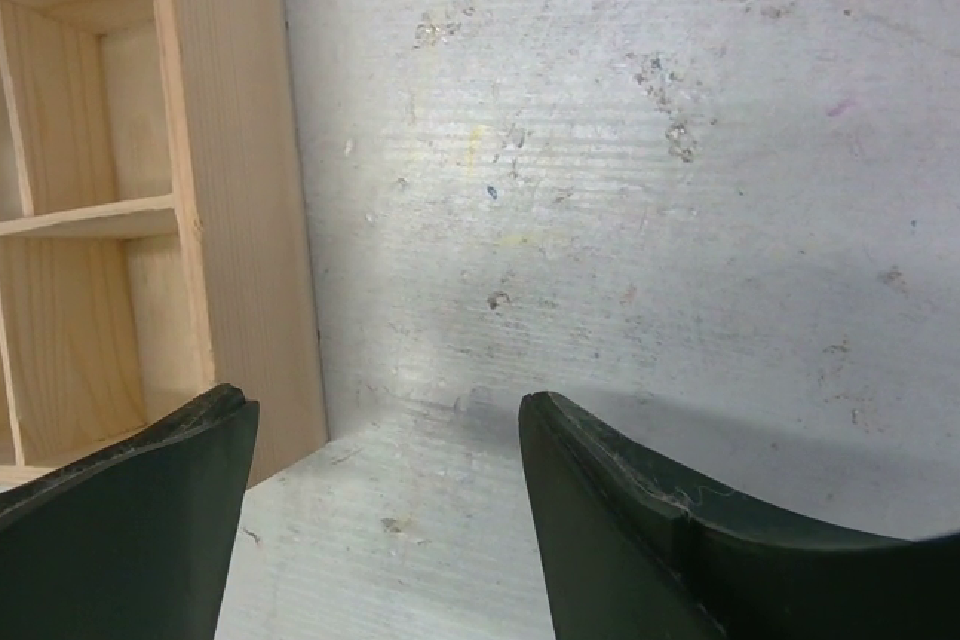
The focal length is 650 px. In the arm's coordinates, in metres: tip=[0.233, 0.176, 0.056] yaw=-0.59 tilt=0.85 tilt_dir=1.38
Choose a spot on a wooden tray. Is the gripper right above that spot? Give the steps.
Wooden tray: at (54, 101)
Spot straight below the gripper: (455, 362)
Error right in the picture ≈ -0.131 m
Error up in the picture ≈ 0.083 m
Picture right, in the arm's axes = (cos(yaw), sin(yaw)) = (cos(-0.59), sin(-0.59)) = (0.831, -0.556)
Picture up, in the arm's axes = (-sin(yaw), cos(yaw)) = (0.556, 0.831)
Move = error right × picture right + error up × picture up = -0.131 × (0.831, -0.556) + 0.083 × (0.556, 0.831) = (-0.063, 0.142) m
Target = tip + move = (0.233, 0.176) + (-0.063, 0.142) = (0.170, 0.318) m
Distance to move = √((-0.063)² + 0.142²) = 0.155 m
Lined up (within 0.02 m)? 0.155 ≥ 0.02, so no
